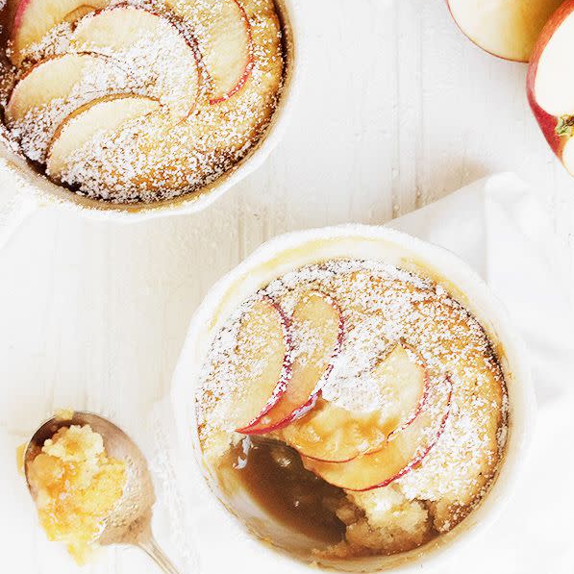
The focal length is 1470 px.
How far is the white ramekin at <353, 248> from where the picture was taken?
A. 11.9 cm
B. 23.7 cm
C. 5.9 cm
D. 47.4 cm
D.
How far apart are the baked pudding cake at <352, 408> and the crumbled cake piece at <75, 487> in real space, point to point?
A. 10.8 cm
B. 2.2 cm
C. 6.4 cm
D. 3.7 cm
A.
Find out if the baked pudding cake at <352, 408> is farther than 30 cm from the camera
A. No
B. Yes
B.
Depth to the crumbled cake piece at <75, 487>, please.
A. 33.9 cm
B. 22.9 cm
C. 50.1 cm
C.
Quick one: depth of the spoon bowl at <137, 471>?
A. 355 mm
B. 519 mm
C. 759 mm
B.
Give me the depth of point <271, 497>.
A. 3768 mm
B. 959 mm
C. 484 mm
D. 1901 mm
C.
